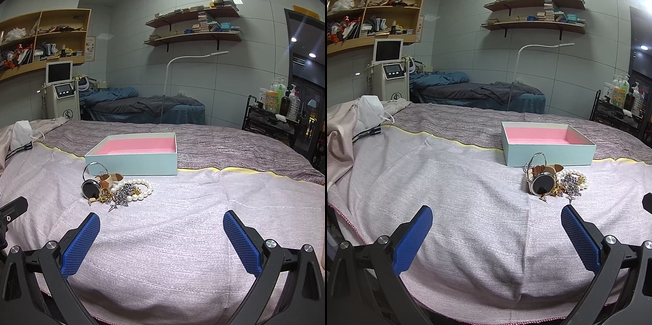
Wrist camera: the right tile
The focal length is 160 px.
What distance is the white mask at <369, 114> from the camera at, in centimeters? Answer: 34.8 centimeters.
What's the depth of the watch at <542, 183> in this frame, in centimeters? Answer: 22.9 centimeters.
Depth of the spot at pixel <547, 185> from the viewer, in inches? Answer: 9.1 inches.
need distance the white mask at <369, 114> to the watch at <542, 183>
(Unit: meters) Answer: 0.473 meters.
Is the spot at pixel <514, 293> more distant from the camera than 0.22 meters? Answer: No.
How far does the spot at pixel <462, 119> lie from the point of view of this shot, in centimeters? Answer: 55.3 centimeters.
